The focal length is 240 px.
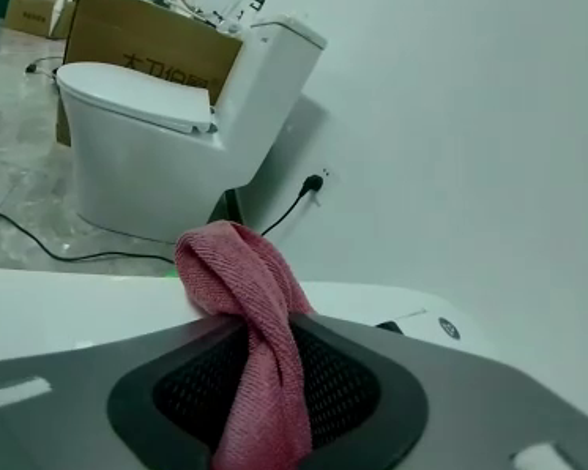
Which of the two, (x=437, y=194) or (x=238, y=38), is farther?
(x=238, y=38)

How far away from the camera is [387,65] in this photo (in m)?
0.422

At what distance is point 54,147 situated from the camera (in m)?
0.655

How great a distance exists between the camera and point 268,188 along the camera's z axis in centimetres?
76.2

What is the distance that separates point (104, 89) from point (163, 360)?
2.041 ft

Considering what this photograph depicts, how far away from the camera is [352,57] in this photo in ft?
1.678

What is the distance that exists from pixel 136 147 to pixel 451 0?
0.756 m

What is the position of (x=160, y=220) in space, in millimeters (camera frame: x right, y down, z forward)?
(-401, -35, 649)

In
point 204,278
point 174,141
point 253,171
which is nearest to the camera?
point 204,278

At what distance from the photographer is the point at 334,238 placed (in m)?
0.495

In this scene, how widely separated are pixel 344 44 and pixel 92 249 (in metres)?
0.956

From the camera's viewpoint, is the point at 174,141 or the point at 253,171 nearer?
the point at 174,141

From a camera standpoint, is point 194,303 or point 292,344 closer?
point 292,344

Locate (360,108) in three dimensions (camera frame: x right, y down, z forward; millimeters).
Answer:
(155, -280, 479)

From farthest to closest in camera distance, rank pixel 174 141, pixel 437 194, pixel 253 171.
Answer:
1. pixel 253 171
2. pixel 174 141
3. pixel 437 194

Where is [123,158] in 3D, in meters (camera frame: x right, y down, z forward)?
(-0.406, -0.170, 0.461)

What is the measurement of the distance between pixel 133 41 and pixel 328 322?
3.355 feet

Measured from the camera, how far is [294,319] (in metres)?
0.103

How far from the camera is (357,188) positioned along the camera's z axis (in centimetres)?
46.3

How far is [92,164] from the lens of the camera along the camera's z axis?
0.456 m

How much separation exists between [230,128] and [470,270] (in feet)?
1.780

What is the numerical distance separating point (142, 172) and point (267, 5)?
6.037ft

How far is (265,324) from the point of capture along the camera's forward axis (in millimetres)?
97
